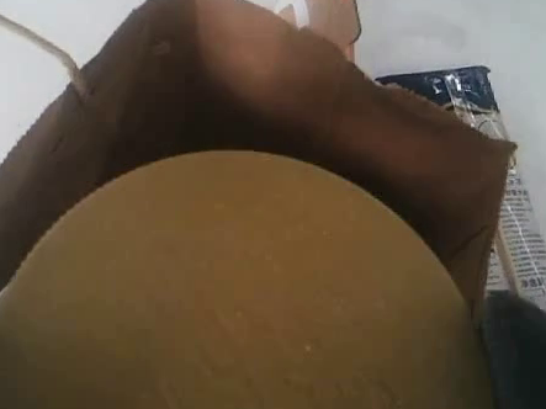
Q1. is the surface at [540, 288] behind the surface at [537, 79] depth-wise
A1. No

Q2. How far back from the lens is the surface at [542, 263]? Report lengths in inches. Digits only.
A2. 18.4

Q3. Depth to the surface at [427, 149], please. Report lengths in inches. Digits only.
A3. 10.3

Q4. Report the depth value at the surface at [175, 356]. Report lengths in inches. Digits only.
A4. 3.1

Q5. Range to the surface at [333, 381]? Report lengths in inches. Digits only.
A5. 3.1

